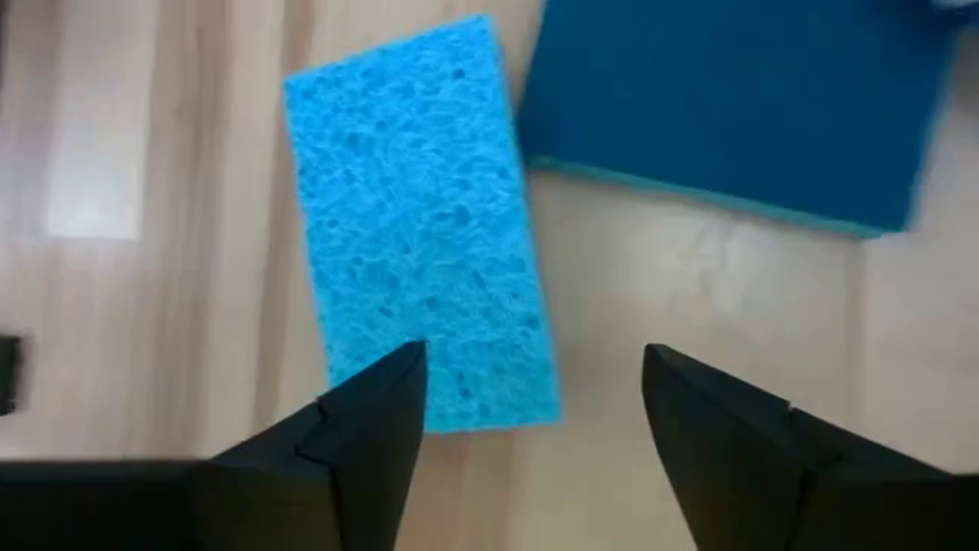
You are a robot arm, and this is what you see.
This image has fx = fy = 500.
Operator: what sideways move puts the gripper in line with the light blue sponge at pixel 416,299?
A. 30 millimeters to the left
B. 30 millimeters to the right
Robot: A.
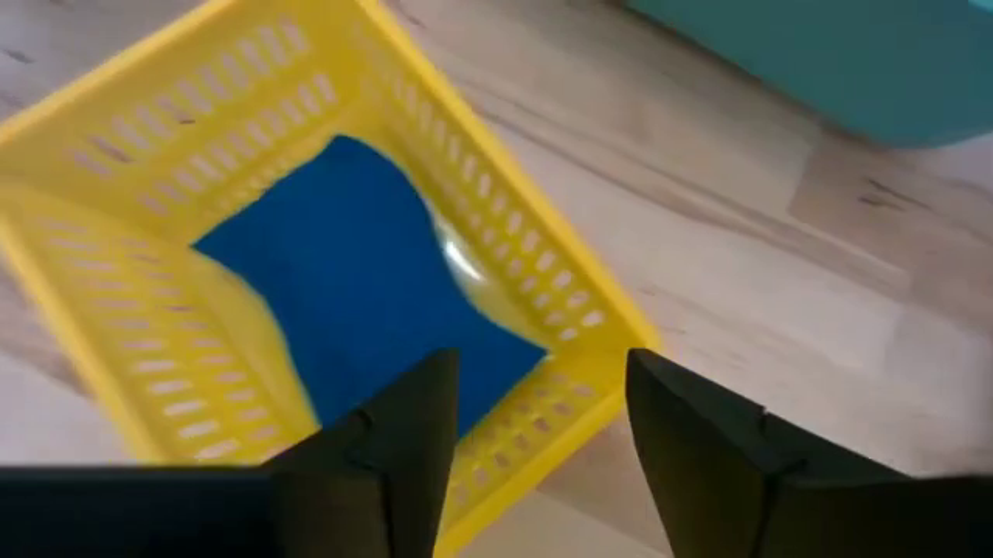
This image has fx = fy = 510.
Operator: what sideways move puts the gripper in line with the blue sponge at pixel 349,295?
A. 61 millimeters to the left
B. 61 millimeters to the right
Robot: A.
